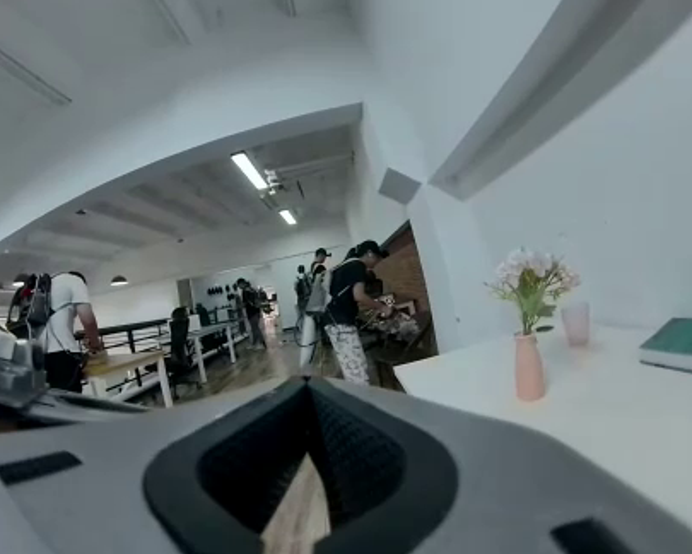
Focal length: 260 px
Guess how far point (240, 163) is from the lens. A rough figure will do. about 295 centimetres
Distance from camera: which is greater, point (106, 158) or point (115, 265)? point (115, 265)
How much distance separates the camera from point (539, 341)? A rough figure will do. about 71 centimetres
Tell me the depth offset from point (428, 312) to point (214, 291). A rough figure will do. about 258 centimetres
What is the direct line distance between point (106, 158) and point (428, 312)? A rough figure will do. about 295 centimetres
